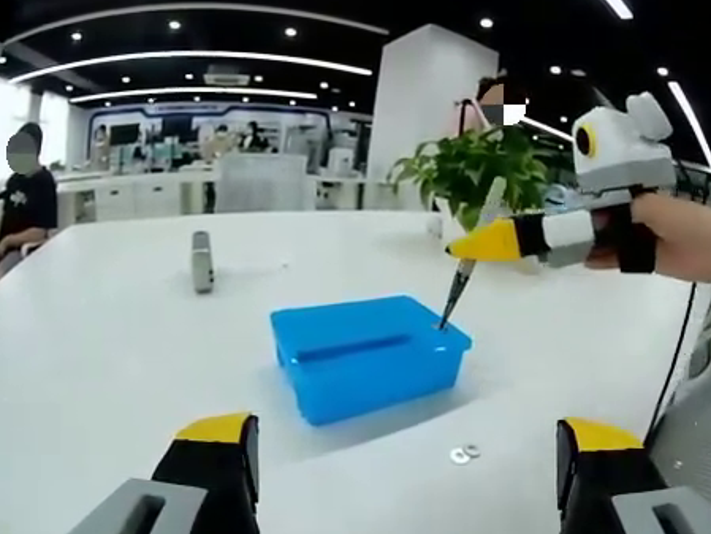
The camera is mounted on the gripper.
(1) What's the camera depth reading for point (260,232)? [cm]
Solution: 86.7
(2) What's the distance to point (190,46) from the camera position? [cm]
Solution: 337.8
(3) Check: point (323,366) nearer than 50 cm to camera?
Solution: yes
(4) Who's farther from the camera here, point (222,414) or point (271,119)?
Solution: point (271,119)
(5) What distance is there between point (260,232) and point (271,119)? [cm]
Solution: 452.2
